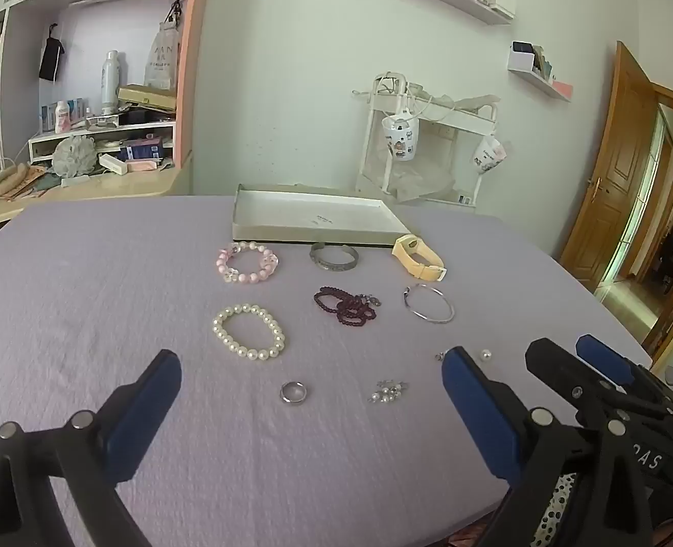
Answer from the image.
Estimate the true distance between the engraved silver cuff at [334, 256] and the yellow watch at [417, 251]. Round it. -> 13 cm
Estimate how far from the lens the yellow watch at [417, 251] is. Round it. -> 47 cm
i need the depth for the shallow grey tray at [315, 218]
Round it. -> 54 cm
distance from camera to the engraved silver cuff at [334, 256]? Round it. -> 44 cm
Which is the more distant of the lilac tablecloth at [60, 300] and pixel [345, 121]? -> pixel [345, 121]
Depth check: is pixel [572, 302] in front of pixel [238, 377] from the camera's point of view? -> no
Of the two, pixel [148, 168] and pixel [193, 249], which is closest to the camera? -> pixel [193, 249]
